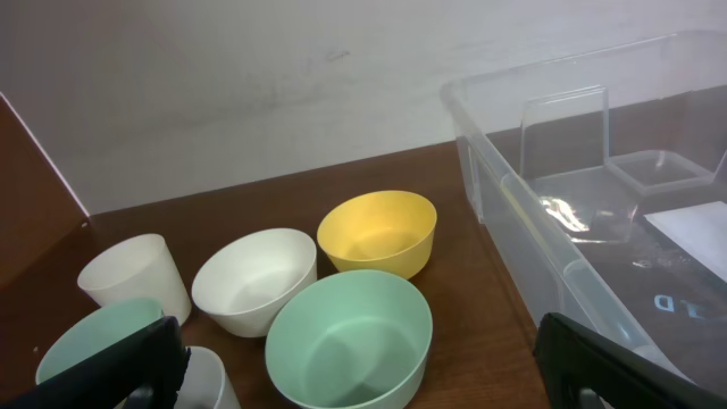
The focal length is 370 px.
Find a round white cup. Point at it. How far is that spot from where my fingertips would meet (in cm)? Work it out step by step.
Where the fingertips would meet: pixel (361, 335), depth ≈ 9.5 cm
Round white cup: pixel (258, 272), depth ≈ 39.3 cm
Ahead = object depth − fingertip depth = 39.3 − 9.5 = 29.8 cm
Right of the fingertips ≈ -11.3 cm
Down from the fingertips ≈ 3.7 cm
Distance = √(ahead² + right² + down²) = √(29.8² + (-11.3)² + 3.7²) = 32.1 cm
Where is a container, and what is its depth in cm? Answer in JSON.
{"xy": [592, 130], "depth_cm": 43.3}
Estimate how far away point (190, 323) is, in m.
0.37
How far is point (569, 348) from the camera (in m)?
0.08
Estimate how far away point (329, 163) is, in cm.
63.5
